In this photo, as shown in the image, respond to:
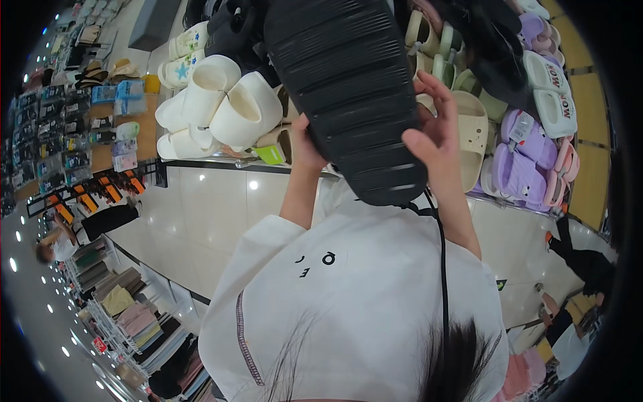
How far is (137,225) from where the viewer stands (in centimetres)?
219.4

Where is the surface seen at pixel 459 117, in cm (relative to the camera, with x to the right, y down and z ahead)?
(29.6, -16.7, 30.1)

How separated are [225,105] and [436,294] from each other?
1.421 ft

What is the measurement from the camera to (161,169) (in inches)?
65.40

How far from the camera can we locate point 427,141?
0.475 feet

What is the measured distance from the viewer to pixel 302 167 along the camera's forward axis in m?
0.329

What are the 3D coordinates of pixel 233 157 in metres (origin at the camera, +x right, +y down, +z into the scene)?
(-0.245, -0.145, 0.625)

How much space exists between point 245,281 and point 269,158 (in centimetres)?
34.4

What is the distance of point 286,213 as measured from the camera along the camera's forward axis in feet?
1.154

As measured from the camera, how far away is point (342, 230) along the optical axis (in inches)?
9.93

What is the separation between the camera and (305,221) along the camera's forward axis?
1.176ft

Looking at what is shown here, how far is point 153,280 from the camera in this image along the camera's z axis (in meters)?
2.205

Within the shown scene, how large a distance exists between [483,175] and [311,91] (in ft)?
1.660

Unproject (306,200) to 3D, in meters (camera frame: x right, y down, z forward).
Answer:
(-0.005, -0.004, 0.347)

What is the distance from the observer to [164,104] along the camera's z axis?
1.507 feet
